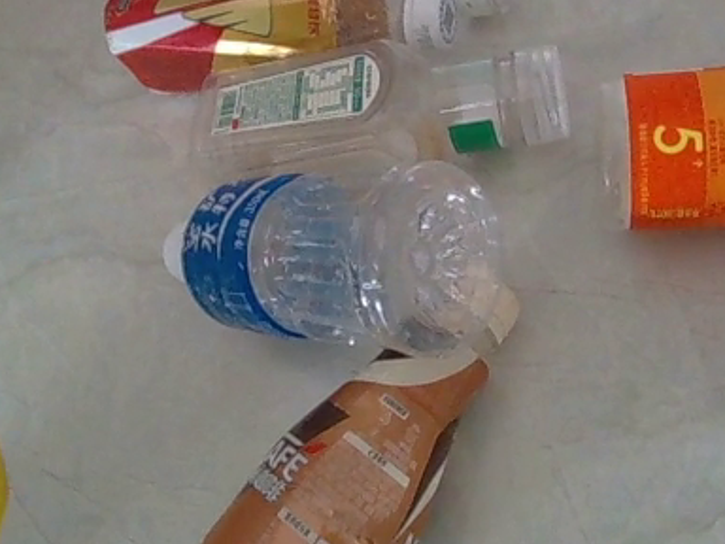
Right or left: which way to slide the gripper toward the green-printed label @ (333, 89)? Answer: left
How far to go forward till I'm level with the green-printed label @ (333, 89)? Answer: 9.0 in
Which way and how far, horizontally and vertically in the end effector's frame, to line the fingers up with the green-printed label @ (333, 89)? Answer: left: 0.5 in / down: 1.3 in
